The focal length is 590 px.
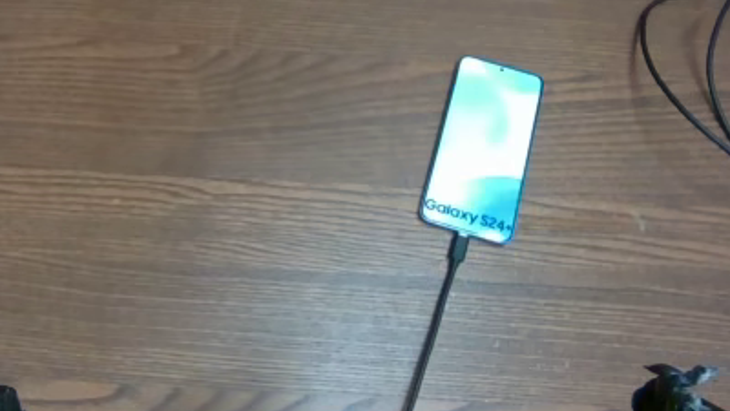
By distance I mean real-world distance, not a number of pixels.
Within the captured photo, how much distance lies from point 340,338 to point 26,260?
0.806 ft

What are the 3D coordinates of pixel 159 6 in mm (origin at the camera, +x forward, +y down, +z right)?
(513, -177, -183)

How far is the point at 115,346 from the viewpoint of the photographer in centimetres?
41.9

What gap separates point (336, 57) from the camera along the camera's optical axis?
1.705 feet

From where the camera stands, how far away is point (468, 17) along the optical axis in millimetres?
550

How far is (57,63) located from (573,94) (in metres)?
0.45

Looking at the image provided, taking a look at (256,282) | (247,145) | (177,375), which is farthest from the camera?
(247,145)

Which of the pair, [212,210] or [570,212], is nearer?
[212,210]

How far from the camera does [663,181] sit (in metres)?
0.52

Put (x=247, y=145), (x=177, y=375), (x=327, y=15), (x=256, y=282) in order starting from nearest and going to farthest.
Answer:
(x=177, y=375) < (x=256, y=282) < (x=247, y=145) < (x=327, y=15)

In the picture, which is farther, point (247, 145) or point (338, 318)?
point (247, 145)

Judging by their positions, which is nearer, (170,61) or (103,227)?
(103,227)

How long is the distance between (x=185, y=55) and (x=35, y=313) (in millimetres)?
242

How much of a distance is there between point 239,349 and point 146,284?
8.7 centimetres

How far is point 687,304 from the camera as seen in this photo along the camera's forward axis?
1.602 feet

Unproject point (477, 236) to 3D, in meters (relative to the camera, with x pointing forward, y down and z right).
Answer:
(0.476, 0.025, 0.087)

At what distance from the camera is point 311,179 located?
18.88 inches

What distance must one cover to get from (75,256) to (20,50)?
194 mm

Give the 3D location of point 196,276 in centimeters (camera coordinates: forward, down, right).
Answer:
(44.3, 5.4, -12.9)

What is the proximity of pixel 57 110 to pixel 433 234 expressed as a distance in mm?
324

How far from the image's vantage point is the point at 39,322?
0.42 metres

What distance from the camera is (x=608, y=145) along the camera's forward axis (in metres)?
0.53

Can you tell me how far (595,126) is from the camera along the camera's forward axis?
0.53 m
